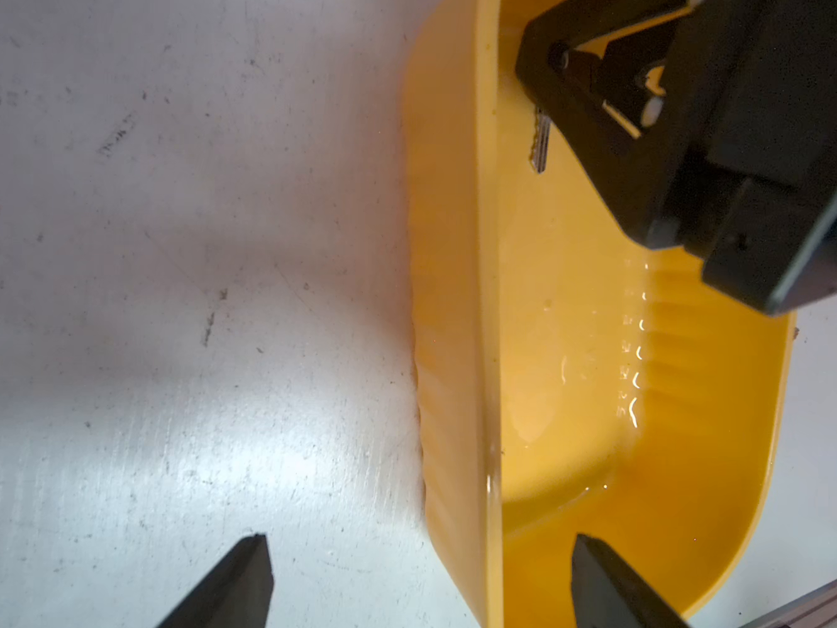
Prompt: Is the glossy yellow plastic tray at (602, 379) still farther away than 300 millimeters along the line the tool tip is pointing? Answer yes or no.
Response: No

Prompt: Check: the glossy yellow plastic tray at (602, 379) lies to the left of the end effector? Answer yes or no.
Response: No

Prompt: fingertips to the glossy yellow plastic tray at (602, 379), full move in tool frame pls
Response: 98 millimeters right, 37 millimeters down, 124 millimeters forward

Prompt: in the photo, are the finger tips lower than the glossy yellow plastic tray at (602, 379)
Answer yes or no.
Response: Yes

